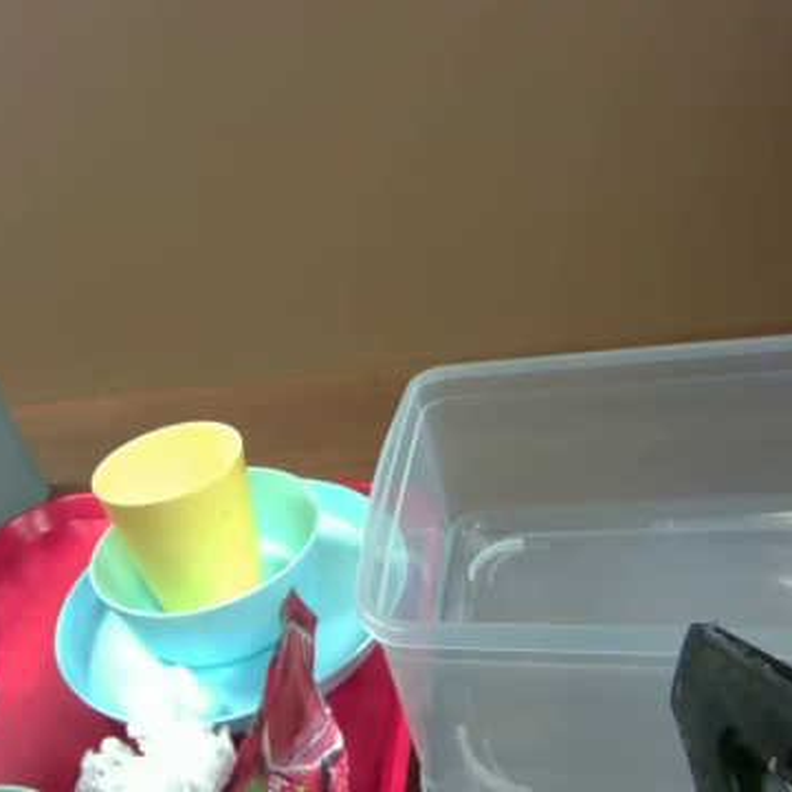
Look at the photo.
<question>Is the pale blue bowl near (210, 636) positioned to the left of the end effector? Answer in JSON.</question>
<answer>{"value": true}</answer>
<question>How far should the pale blue bowl near (210, 636) move left/right, up/down and forward/back, in the camera's frame, to reach where the yellow cup near (194, 542) is? (in m) Use signs: + is right and down and forward. Answer in JSON.</question>
<answer>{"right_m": -0.009, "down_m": -0.039, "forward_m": 0.014}</answer>
